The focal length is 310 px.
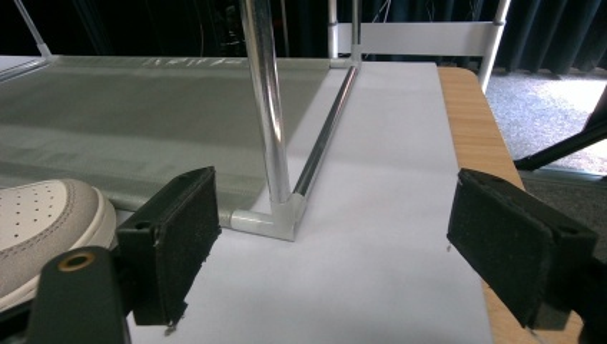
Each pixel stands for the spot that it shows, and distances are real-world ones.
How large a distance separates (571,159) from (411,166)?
52.55 inches

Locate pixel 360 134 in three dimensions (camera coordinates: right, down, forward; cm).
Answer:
(4.6, -3.1, 25.0)

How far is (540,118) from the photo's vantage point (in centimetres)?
135.4

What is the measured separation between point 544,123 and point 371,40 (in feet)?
2.694

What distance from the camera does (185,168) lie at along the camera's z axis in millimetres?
222

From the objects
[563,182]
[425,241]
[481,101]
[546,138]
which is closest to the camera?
[425,241]

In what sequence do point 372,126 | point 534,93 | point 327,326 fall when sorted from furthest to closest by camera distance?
1. point 534,93
2. point 372,126
3. point 327,326

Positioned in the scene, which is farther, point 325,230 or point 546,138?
point 546,138

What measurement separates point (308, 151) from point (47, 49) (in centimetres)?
50.3

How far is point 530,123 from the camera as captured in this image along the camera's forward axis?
132.3cm

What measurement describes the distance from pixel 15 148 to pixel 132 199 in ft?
0.522

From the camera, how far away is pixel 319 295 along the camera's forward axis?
13.9 centimetres

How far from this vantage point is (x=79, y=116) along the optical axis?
30.4 centimetres

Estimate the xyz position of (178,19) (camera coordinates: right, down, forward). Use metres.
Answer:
(-0.666, -0.824, 1.659)

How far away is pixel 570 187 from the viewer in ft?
3.426

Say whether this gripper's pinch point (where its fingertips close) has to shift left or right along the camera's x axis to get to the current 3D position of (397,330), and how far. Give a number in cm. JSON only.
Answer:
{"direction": "right", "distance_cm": 2.9}

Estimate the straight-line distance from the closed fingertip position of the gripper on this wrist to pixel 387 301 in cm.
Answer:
6.0

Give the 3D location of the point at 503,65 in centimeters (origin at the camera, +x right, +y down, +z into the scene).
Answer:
(116.2, -62.1, 178.2)

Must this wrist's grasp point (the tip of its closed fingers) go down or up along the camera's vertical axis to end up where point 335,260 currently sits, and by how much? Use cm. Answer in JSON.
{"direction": "down", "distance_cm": 3.5}

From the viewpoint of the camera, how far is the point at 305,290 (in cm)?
14.2

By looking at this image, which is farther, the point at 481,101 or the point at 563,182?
the point at 563,182

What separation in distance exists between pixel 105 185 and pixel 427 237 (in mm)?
208

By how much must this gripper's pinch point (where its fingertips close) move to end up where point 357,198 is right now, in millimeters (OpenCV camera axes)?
(24, 7, 77)

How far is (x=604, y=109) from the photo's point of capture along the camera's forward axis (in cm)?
112.6

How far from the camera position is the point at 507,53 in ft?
5.718

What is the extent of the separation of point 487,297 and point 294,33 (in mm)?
1931
